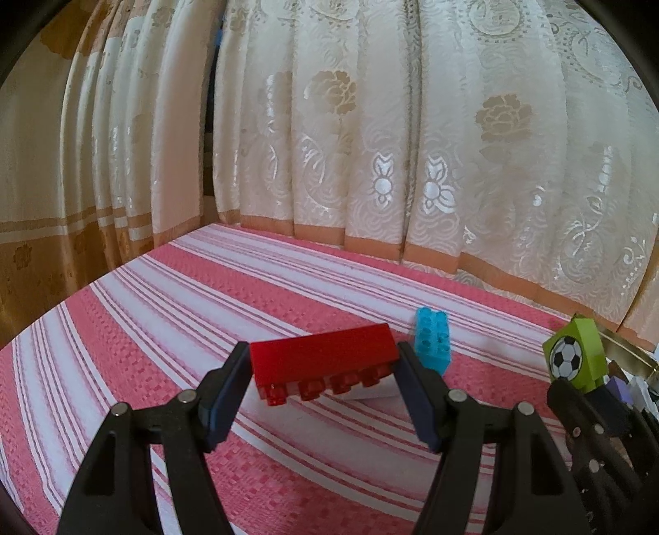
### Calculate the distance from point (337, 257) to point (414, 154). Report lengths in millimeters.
about 194 mm

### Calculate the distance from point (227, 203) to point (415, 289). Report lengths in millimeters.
about 398 mm

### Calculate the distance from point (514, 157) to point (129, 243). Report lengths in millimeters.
about 830 mm

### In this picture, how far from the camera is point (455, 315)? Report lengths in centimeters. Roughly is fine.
about 28 cm

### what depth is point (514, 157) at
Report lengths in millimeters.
about 242 mm

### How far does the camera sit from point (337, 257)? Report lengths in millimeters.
about 390 mm

